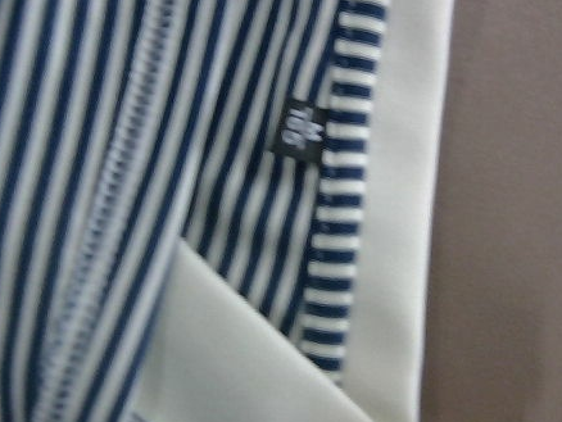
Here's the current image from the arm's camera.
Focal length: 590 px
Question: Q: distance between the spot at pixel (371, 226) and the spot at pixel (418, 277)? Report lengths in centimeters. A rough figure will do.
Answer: 2 centimetres

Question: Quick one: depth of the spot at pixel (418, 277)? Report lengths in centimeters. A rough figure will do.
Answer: 15 centimetres

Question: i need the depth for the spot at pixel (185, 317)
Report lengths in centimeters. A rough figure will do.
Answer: 14 centimetres

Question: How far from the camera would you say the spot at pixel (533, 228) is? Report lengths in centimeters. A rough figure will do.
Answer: 16 centimetres

